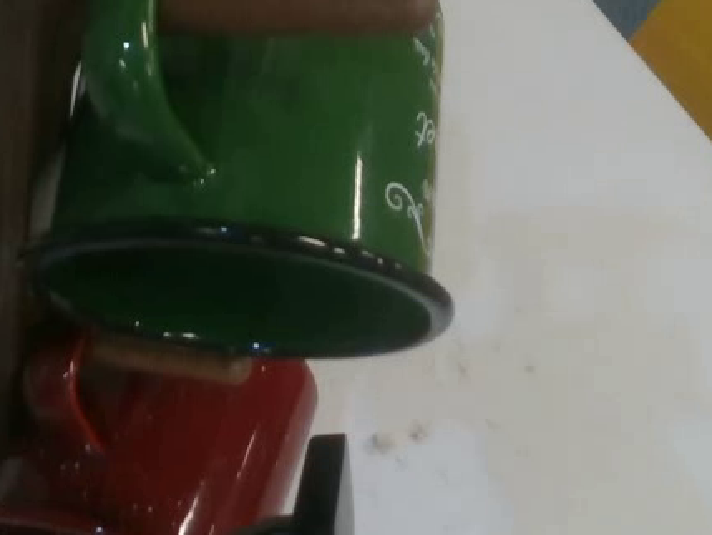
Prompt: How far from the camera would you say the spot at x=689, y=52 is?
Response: I'd say 933mm.

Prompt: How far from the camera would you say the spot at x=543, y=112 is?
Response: I'd say 579mm.

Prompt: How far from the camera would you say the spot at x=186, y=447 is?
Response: I'd say 287mm.

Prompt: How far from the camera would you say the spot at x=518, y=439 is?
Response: I'd say 471mm.

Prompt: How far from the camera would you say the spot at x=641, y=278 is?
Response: I'd say 543mm.

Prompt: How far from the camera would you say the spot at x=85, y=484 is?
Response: I'd say 272mm.

